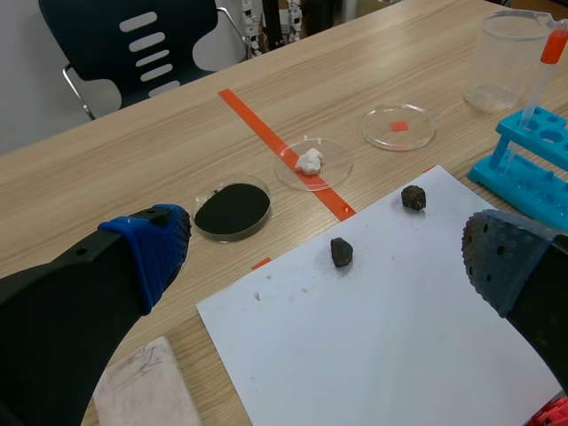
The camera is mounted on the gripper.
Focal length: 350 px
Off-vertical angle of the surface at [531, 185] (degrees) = 87
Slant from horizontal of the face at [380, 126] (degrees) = 0
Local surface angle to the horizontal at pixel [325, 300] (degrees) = 0
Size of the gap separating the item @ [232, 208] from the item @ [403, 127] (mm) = 145
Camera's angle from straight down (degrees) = 41
